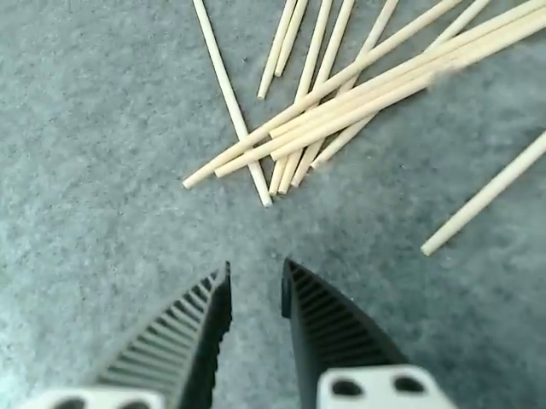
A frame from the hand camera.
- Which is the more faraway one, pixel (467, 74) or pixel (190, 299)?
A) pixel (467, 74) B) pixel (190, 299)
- A)
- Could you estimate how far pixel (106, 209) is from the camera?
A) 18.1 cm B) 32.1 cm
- A)
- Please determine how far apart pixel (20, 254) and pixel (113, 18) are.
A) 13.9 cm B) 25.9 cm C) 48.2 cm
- A)
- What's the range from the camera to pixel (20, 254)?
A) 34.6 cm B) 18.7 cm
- B)
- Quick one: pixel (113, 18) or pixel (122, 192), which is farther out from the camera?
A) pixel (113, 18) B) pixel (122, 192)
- A)
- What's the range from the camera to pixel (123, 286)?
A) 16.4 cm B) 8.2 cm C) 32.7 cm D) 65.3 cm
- A)
